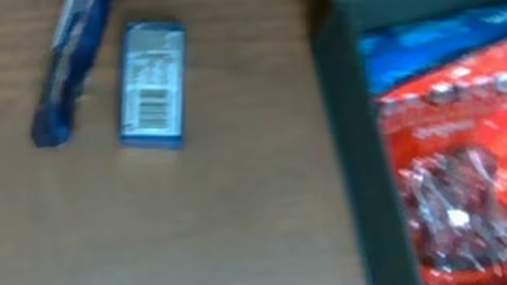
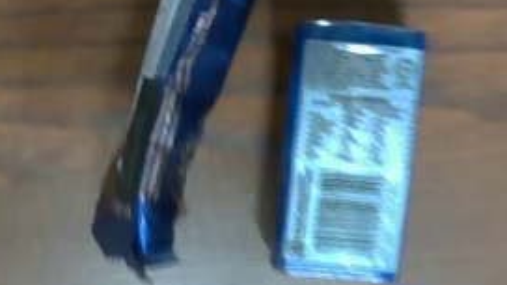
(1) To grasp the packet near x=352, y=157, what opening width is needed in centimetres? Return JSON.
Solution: {"result_cm": 3.8}
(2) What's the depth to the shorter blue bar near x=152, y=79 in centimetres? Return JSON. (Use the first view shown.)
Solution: {"result_cm": 38.0}
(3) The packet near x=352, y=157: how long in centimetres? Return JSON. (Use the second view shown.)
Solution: {"result_cm": 7.7}
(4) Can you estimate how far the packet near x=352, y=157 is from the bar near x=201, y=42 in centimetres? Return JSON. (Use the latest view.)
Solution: {"result_cm": 5.7}
